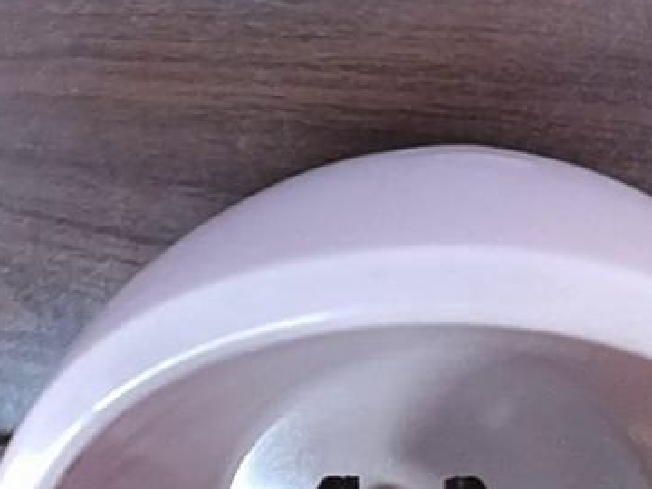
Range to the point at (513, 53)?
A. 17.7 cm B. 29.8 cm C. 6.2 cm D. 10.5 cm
D.
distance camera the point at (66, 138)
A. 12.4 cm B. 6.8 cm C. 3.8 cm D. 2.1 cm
A.
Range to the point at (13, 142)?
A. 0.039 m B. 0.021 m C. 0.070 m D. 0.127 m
D.
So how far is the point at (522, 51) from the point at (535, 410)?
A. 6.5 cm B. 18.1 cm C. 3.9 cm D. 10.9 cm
A.
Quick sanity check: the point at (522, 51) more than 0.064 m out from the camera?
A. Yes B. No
A.
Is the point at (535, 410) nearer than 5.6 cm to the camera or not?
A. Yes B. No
B.
